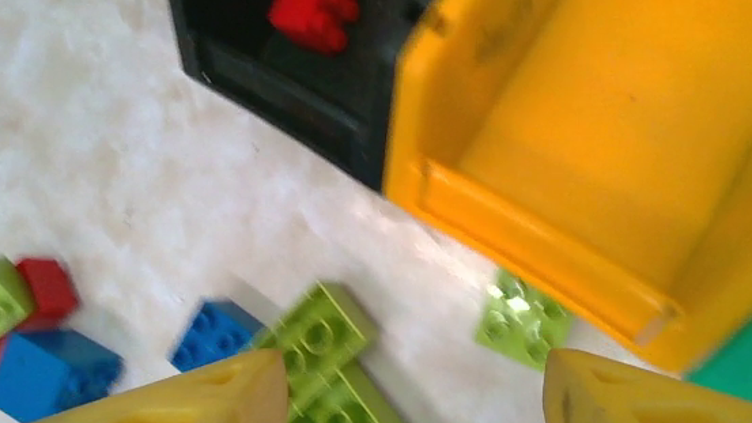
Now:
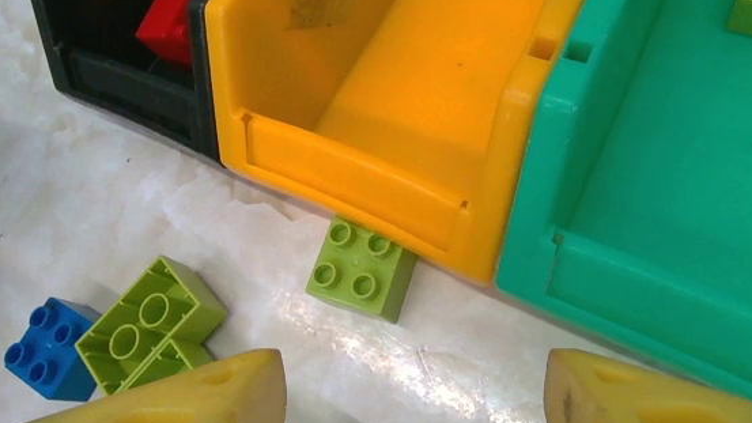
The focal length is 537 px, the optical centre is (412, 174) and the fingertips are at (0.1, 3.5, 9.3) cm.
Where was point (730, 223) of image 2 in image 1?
out of view
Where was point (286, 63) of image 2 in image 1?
[462, 101]
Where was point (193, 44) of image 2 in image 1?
[378, 90]
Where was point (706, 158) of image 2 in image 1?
out of view
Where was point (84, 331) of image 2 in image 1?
[245, 341]
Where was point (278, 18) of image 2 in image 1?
[466, 61]
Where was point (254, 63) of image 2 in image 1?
[439, 112]
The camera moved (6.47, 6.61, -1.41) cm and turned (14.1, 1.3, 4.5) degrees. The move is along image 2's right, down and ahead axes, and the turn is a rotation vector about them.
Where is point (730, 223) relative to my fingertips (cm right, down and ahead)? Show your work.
Same point in image 1: out of view, so can't triangulate
Depth: about 18.4 cm
Right of the camera = (x - centre x) * depth / focal length = (730 - 412) * 18.4 / 537 = 10.9 cm
Down from the camera = (y - centre y) * depth / focal length = (223 - 174) * 18.4 / 537 = 1.7 cm
Offset = (right, down, depth) - fingertips = (10.9, 1.7, 18.4) - (0.1, 3.5, 9.3) = (10.8, -1.8, 9.1) cm
Between the fingers? no
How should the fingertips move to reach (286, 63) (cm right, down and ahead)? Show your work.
Same point in image 1: (462, 101)
Lens distortion: small
Without the rotation = (462, 101) rotated by (-14.1, -1.3, -4.5) degrees = (449, 231)
Parallax in y = 231 - 63 = 168 px
Pixels from centre = 231 - 174 = 57 px
Depth = (focal length * move down - pixels from centre * move ahead) / parallax = (537 * 6.61 - 57 * (-1.41)) / 168 = (3549.57 - (-80.37)) / 168 = 3629.94 / 168 = 21.6 cm
Right of the camera = (x - centre x) * depth / focal length = (286 - 412) * 21.6 / 537 = -5.1 cm
Down from the camera = (y - centre y) * depth / focal length = (63 - 174) * 21.6 / 537 = -4.5 cm
Offset = (right, down, depth) - fingertips = (-5.1, -4.5, 21.6) - (0.1, 3.5, 9.3) = (-5.2, -8.0, 12.3) cm
Between the fingers? no
